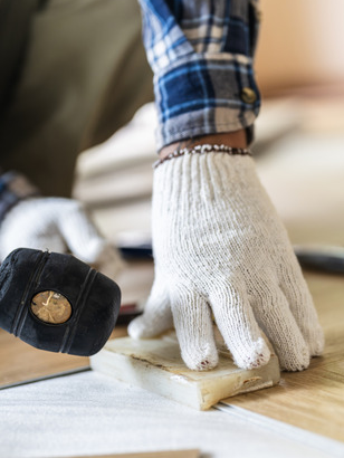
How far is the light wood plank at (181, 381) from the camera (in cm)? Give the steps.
Edges: (89, 359), (278, 382)
Physical size ≈ 19.6 cm
Apparent size = √((278 - 89)² + (382 - 359)²) = 190 px
Focal length ≈ 770 px
Depth = focal length · physical size / apparent size = 770 · 19.6 / 190 = 79.4 cm
